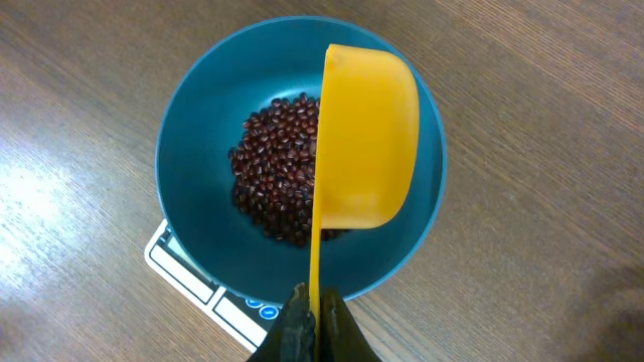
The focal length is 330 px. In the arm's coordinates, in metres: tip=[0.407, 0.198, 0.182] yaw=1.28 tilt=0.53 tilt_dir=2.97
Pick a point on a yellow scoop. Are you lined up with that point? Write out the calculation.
Yellow scoop: pixel (367, 129)
Going straight down, the gripper lands at: (334, 248)
Offset right in the image ≈ 0.015 m
Offset up in the image ≈ 0.051 m
Image right, in the arm's axes = (cos(yaw), sin(yaw)) = (cos(1.28), sin(1.28)) = (0.287, 0.958)
Image up, in the arm's axes = (-sin(yaw), cos(yaw)) = (-0.958, 0.287)
Move = offset right · image right + offset up · image up = 0.015 · (0.287, 0.958) + 0.051 · (-0.958, 0.287) = (-0.045, 0.029) m
New position = tip + move = (0.407, 0.198) + (-0.045, 0.029) = (0.362, 0.227) m
Length of the move = √((-0.045)² + 0.029²) = 0.054 m
Lined up (within 0.02 m)? 0.054 ≥ 0.02, so no
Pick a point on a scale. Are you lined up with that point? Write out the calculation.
Scale: pixel (243, 316)
Going straight down, the gripper lands at: (334, 248)
Offset right in the image ≈ -0.076 m
Offset up in the image ≈ -0.059 m
Image right, in the arm's axes = (cos(yaw), sin(yaw)) = (cos(1.28), sin(1.28)) = (0.287, 0.958)
Image up, in the arm's axes = (-sin(yaw), cos(yaw)) = (-0.958, 0.287)
Move = offset right · image right + offset up · image up = -0.076 · (0.287, 0.958) + (-0.059) · (-0.958, 0.287) = (0.035, -0.090) m
New position = tip + move = (0.407, 0.198) + (0.035, -0.090) = (0.442, 0.108) m
Length of the move = √(0.035² + (-0.090)²) = 0.097 m
Lined up (within 0.02 m)? 0.097 ≥ 0.02, so no
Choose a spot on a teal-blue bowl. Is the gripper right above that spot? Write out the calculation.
Teal-blue bowl: pixel (263, 65)
Going straight down, the gripper lands at: (334, 248)
Offset right in the image ≈ -0.047 m
Offset up in the image ≈ 0.127 m
Image right, in the arm's axes = (cos(yaw), sin(yaw)) = (cos(1.28), sin(1.28)) = (0.287, 0.958)
Image up, in the arm's axes = (-sin(yaw), cos(yaw)) = (-0.958, 0.287)
Move = offset right · image right + offset up · image up = -0.047 · (0.287, 0.958) + 0.127 · (-0.958, 0.287) = (-0.135, -0.009) m
New position = tip + move = (0.407, 0.198) + (-0.135, -0.009) = (0.272, 0.189) m
Length of the move = √((-0.135)² + (-0.009)²) = 0.135 m
Lined up (within 0.02 m)? 0.135 ≥ 0.02, so no
